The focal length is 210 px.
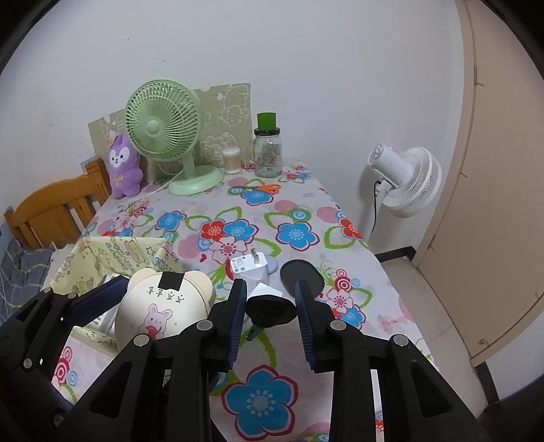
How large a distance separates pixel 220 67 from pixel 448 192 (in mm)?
1235

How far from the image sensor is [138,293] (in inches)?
4.71

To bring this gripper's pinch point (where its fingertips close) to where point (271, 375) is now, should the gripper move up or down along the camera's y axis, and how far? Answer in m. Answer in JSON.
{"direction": "down", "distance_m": 0.130}

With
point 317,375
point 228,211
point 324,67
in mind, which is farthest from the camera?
point 324,67

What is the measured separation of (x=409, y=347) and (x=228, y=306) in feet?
0.27

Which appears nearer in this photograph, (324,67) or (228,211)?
(228,211)

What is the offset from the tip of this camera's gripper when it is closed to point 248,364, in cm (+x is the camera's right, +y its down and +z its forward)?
(-2.7, 12.2, 8.7)

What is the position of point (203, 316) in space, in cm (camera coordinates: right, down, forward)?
(-3.9, 4.9, 11.3)

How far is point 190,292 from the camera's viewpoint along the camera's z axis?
121 millimetres

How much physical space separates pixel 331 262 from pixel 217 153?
536mm

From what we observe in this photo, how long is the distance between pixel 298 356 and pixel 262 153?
0.50 metres

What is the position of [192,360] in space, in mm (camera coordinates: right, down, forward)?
(-26, 43, 59)

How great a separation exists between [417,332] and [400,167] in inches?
22.70

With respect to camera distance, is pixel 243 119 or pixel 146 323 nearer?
pixel 146 323

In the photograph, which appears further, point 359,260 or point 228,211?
point 228,211

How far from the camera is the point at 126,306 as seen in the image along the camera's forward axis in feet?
0.37

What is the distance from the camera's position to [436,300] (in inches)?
38.72

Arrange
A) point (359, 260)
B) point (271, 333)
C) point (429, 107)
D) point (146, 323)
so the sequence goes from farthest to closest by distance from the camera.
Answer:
1. point (429, 107)
2. point (359, 260)
3. point (271, 333)
4. point (146, 323)

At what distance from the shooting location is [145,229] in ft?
1.41

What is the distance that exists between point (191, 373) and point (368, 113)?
865mm

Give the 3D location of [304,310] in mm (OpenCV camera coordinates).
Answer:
(16, 36, 92)

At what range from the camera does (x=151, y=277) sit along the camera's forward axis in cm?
12.7

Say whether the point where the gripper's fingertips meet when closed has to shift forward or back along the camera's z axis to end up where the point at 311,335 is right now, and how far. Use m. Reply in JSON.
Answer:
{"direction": "back", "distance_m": 0.055}

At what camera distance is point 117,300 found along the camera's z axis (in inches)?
4.56

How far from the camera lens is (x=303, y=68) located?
1.695 ft

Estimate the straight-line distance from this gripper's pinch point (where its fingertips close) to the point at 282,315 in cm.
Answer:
1.8

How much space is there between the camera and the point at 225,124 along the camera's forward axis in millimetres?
609
